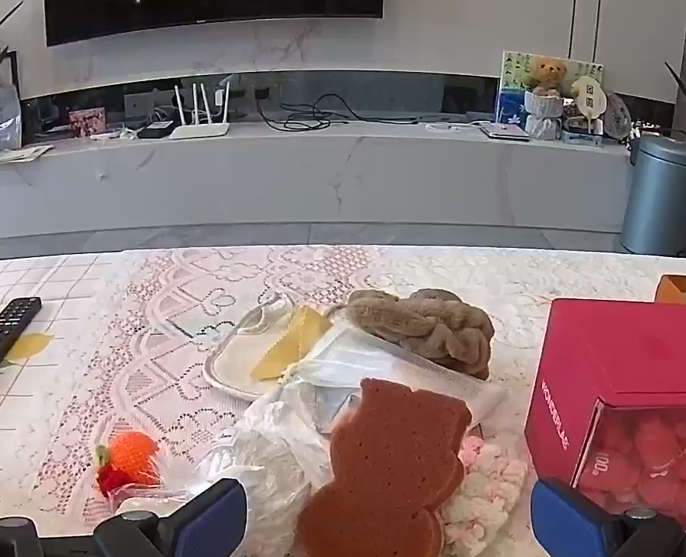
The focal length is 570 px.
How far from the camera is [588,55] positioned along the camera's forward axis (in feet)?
6.075

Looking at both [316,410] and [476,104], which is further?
[476,104]

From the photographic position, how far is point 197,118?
1.928 m

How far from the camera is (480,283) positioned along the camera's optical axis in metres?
0.637

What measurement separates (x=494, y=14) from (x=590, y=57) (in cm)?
39.0

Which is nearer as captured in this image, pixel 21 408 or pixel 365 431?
pixel 365 431

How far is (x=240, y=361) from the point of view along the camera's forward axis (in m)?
0.494

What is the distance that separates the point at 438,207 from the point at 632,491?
5.308ft

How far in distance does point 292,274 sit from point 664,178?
1467 mm

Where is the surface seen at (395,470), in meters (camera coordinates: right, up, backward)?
(0.028, -0.103, -0.297)

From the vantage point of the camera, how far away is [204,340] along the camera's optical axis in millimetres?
539

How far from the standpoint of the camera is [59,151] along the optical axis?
181.1 cm

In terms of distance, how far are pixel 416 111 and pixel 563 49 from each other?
1.939 feet

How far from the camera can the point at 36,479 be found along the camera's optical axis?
36.9cm

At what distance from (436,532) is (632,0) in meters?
2.129

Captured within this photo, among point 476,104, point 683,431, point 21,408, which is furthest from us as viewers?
point 476,104

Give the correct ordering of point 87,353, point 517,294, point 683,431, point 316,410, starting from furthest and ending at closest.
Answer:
point 517,294 > point 87,353 > point 316,410 > point 683,431

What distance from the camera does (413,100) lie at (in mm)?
1992

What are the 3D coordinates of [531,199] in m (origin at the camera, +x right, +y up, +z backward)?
(0.630, 0.278, -1.851)

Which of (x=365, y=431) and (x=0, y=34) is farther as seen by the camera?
(x=0, y=34)

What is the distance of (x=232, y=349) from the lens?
0.509 metres

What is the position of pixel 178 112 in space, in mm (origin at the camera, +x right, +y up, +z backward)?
(-589, 601, -1936)

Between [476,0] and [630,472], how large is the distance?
1867 millimetres
